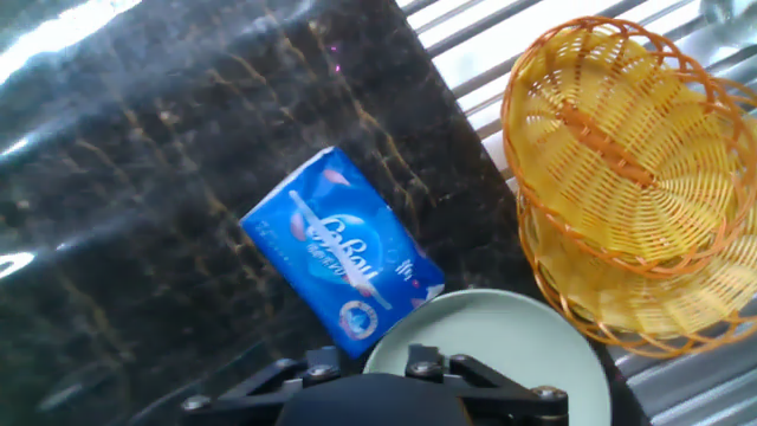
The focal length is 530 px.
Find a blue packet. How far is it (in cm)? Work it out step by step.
Location: (324, 228)
Edge pixels: (285, 180), (399, 319)
Size in pixels = √((399 - 285)² + (319 - 180)²) = 180 px
Real size ≈ 13.8 cm
Depth = focal length · real size / size in pixels = 530 · 13.8 / 180 = 40.6 cm
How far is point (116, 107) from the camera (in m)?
0.46
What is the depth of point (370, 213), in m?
0.41
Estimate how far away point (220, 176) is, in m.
0.46
